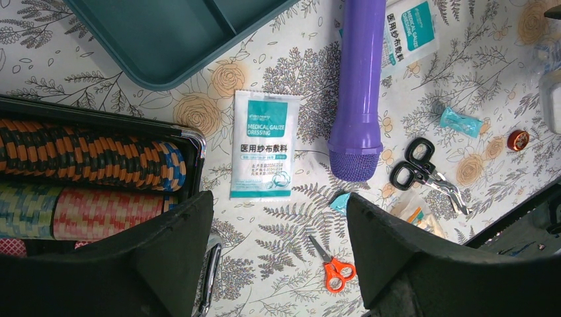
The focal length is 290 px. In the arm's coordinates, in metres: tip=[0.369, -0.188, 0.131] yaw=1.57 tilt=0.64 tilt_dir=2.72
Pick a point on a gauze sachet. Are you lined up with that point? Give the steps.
Gauze sachet: at (265, 111)
Going straight down, the gripper lands at: (242, 146)
Offset right in the picture ≈ 0.022 m
Offset up in the picture ≈ 0.031 m
Picture right, in the arm's axes = (cos(yaw), sin(yaw)) = (cos(1.57), sin(1.57)) = (0.001, 1.000)
Picture up, in the arm's axes = (-sin(yaw), cos(yaw)) = (-1.000, 0.001)
Move = offset right × picture right + offset up × picture up = 0.022 × (0.001, 1.000) + 0.031 × (-1.000, 0.001) = (-0.031, 0.022) m
New position = tip + move = (0.369, -0.188) + (-0.031, 0.022) = (0.338, -0.166) m
Distance to move = √((-0.031)² + 0.022²) = 0.038 m
Lined up (within 0.02 m)? 0.038 ≥ 0.02, so no
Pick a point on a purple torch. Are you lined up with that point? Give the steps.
Purple torch: at (355, 143)
Going straight down, the gripper lands at: (242, 146)
Offset right in the picture ≈ 0.090 m
Offset up in the picture ≈ 0.006 m
Picture right, in the arm's axes = (cos(yaw), sin(yaw)) = (cos(1.57), sin(1.57)) = (0.001, 1.000)
Picture up, in the arm's axes = (-sin(yaw), cos(yaw)) = (-1.000, 0.001)
Move = offset right × picture right + offset up × picture up = 0.090 × (0.001, 1.000) + 0.006 × (-1.000, 0.001) = (-0.006, 0.090) m
New position = tip + move = (0.369, -0.188) + (-0.006, 0.090) = (0.363, -0.098) m
Distance to move = √((-0.006)² + 0.090²) = 0.090 m
Lined up (within 0.02 m)? 0.090 ≥ 0.02, so no
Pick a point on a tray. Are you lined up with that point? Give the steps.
Tray: at (162, 37)
Going straight down, the gripper lands at: (242, 146)
Offset right in the picture ≈ -0.056 m
Offset up in the picture ≈ 0.089 m
Picture right, in the arm's axes = (cos(yaw), sin(yaw)) = (cos(1.57), sin(1.57)) = (0.001, 1.000)
Picture up, in the arm's axes = (-sin(yaw), cos(yaw)) = (-1.000, 0.001)
Move = offset right × picture right + offset up × picture up = -0.056 × (0.001, 1.000) + 0.089 × (-1.000, 0.001) = (-0.089, -0.056) m
New position = tip + move = (0.369, -0.188) + (-0.089, -0.056) = (0.280, -0.244) m
Distance to move = √((-0.089)² + (-0.056)²) = 0.105 m
Lined up (within 0.02 m)? 0.105 ≥ 0.02, so no
